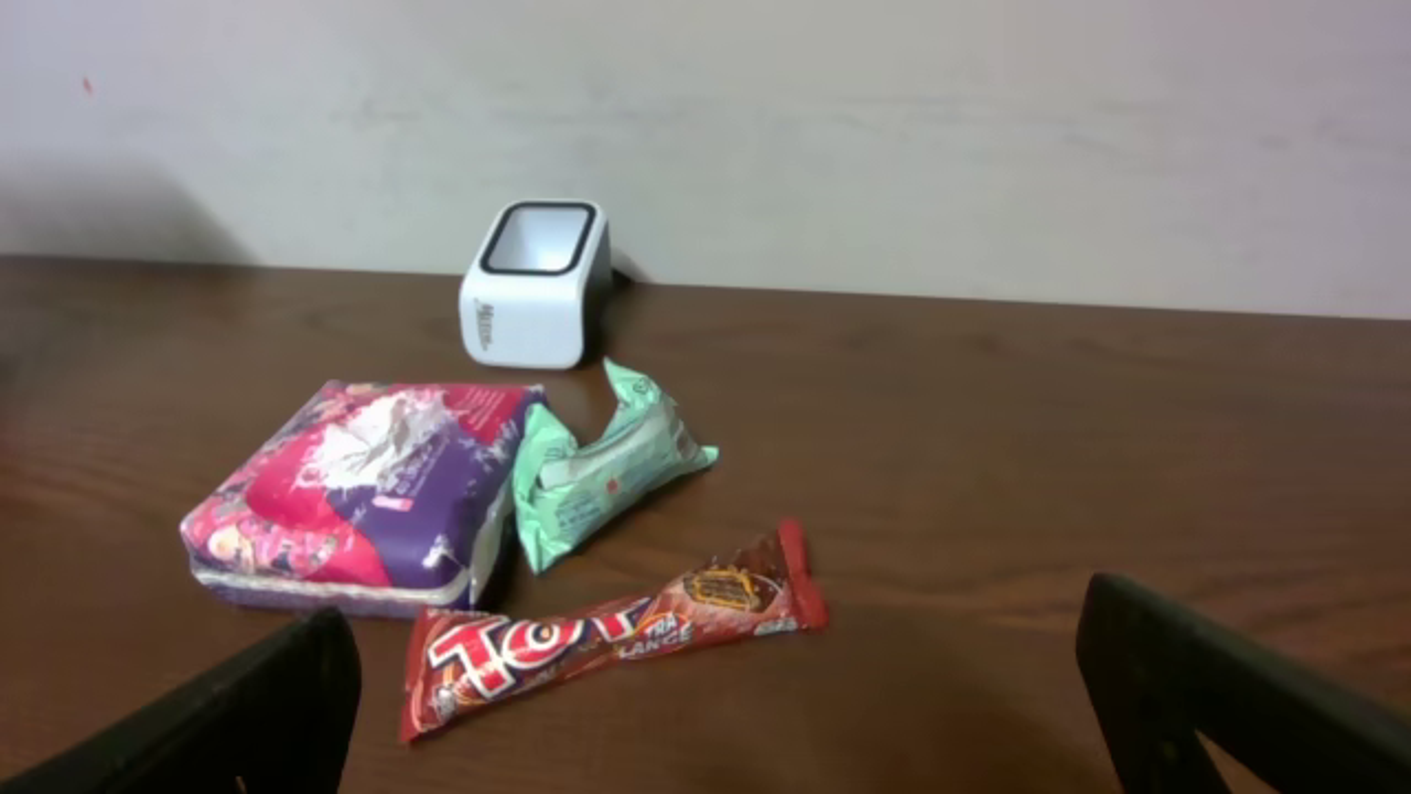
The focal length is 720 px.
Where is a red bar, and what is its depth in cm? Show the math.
Location: (607, 629)
Edges: (406, 681), (808, 570)
Apparent span = sqrt((808 - 406)^2 + (681 - 570)^2) = 417 px
True span ≈ 16.8 cm
Depth = focal length * true span / apparent span = 720 * 16.8 / 417 = 29.0 cm
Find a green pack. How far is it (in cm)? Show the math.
Location: (598, 468)
Edges: (513, 504), (674, 403)
Apparent span = sqrt((674 - 513)^2 + (504 - 403)^2) = 190 px
True span ≈ 9.1 cm
Depth = focal length * true span / apparent span = 720 * 9.1 / 190 = 34.5 cm
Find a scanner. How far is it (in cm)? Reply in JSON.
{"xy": [534, 281], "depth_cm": 47.5}
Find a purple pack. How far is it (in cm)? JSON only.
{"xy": [356, 497], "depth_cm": 29.4}
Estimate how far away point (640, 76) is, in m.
0.535
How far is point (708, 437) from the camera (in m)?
0.422
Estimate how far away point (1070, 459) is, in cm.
39.5
